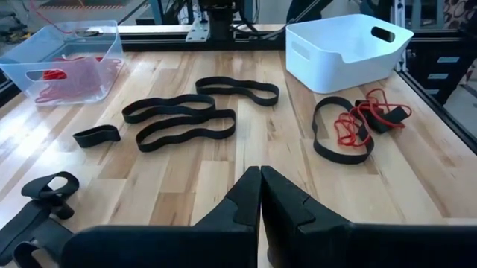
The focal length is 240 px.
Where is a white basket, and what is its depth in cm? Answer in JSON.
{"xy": [328, 59], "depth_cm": 37.4}
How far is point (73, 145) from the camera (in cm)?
33.8
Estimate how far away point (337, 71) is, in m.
0.391
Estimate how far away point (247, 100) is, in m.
0.414
